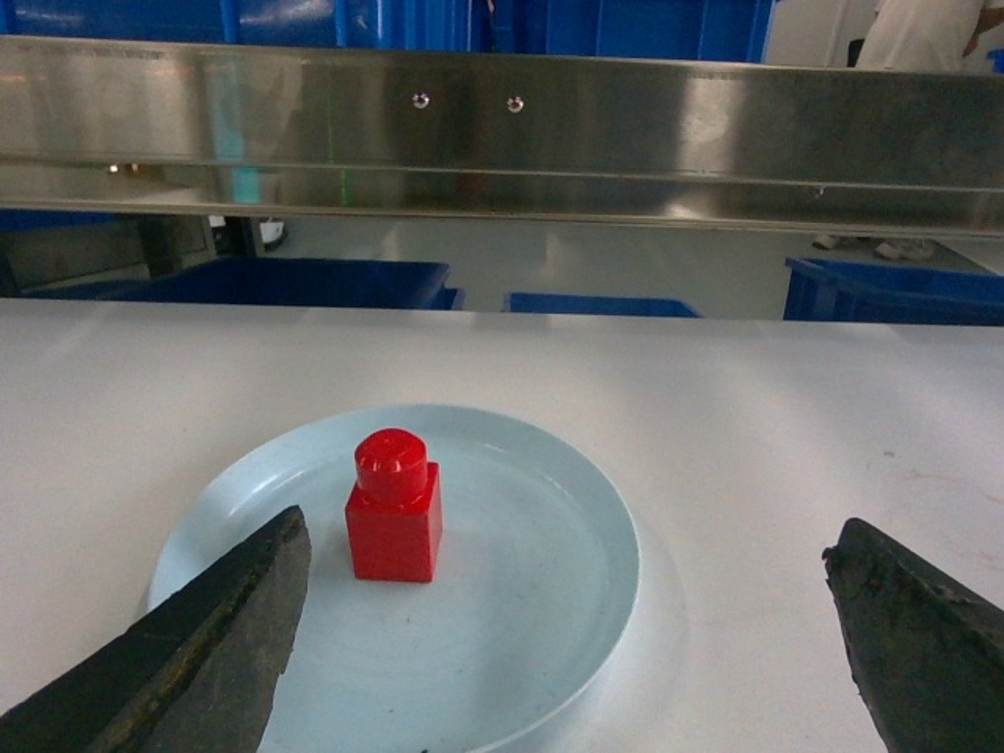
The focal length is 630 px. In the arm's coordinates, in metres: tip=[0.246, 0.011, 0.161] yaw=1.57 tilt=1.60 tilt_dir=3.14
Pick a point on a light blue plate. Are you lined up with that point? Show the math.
Light blue plate: at (534, 581)
Spot straight below the gripper: below the picture
Gap right in the picture ≈ 0.002 m
Gap up in the picture ≈ 0.109 m
Picture right, in the arm's axes = (cos(yaw), sin(yaw)) = (cos(1.57), sin(1.57)) = (0.001, 1.000)
Picture up, in the arm's axes = (-sin(yaw), cos(yaw)) = (-1.000, 0.001)
Move = gap right * picture right + gap up * picture up = 0.002 * (0.001, 1.000) + 0.109 * (-1.000, 0.001) = (-0.109, 0.002) m
New position = tip + move = (0.246, 0.011) + (-0.109, 0.002) = (0.137, 0.013) m
Length of the move = sqrt((-0.109)^2 + 0.002^2) = 0.109 m
Lined up (within 0.02 m)? 0.109 >= 0.02, so no
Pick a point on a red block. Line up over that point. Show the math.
Red block: at (392, 505)
Spot straight below the gripper: below the picture
Gap right in the picture ≈ -0.053 m
Gap up in the picture ≈ 0.109 m
Picture right, in the arm's axes = (cos(yaw), sin(yaw)) = (cos(1.57), sin(1.57)) = (0.001, 1.000)
Picture up, in the arm's axes = (-sin(yaw), cos(yaw)) = (-1.000, 0.001)
Move = gap right * picture right + gap up * picture up = -0.053 * (0.001, 1.000) + 0.109 * (-1.000, 0.001) = (-0.109, -0.053) m
New position = tip + move = (0.246, 0.011) + (-0.109, -0.053) = (0.137, -0.042) m
Length of the move = sqrt((-0.109)^2 + (-0.053)^2) = 0.121 m
Lined up to begin with (within 0.02 m)? 0.121 >= 0.02, so no
